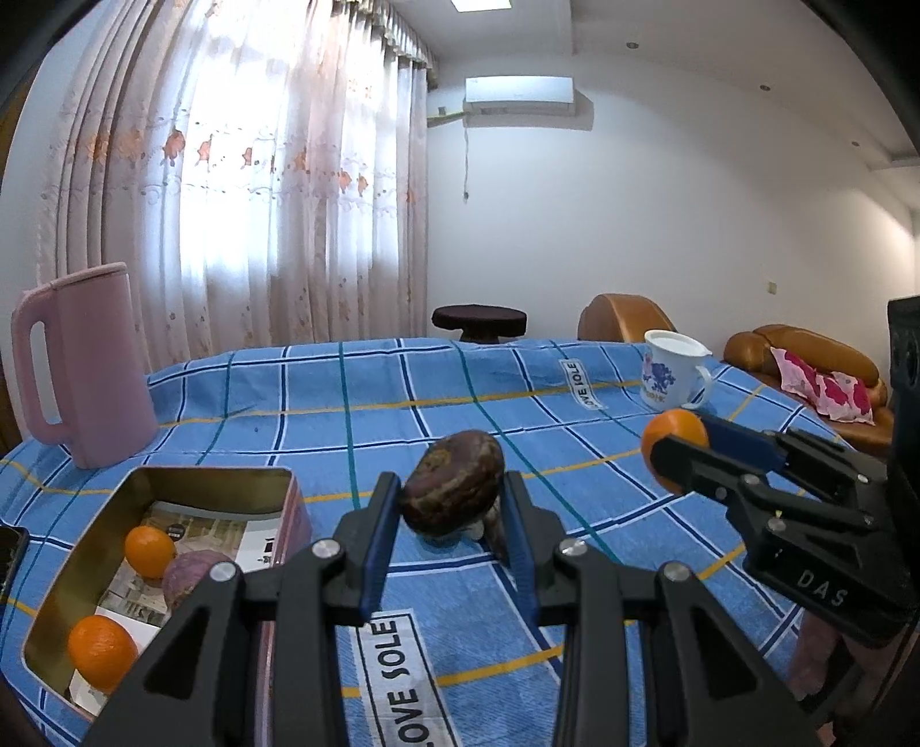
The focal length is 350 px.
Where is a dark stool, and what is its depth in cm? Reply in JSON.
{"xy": [483, 325], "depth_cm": 207.0}
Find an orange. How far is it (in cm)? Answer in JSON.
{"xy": [682, 424], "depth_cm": 13.3}
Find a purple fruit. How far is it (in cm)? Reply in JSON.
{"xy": [190, 566], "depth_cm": 12.0}
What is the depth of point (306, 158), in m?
1.095
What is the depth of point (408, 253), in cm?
221.5
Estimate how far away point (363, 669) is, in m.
0.129
